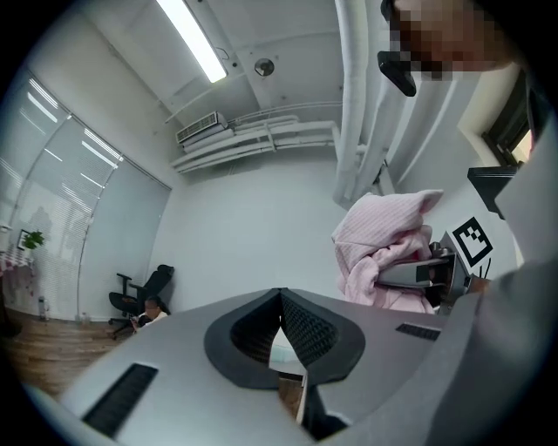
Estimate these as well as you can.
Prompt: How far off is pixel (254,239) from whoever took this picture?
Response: 5 feet

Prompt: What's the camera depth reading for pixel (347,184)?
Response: 4 feet

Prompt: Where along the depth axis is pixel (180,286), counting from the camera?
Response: 5 feet

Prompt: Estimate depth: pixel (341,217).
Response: 4 feet

